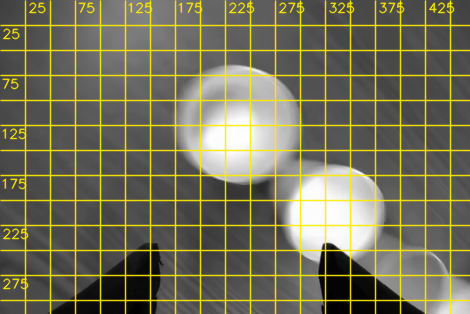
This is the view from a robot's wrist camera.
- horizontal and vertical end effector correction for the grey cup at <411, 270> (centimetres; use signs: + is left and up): [-16.1, -14.7]
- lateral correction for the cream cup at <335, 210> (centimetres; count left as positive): -7.4
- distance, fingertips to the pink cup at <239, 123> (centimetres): 19.2
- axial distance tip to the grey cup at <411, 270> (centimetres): 12.7
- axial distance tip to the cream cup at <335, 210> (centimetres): 11.5
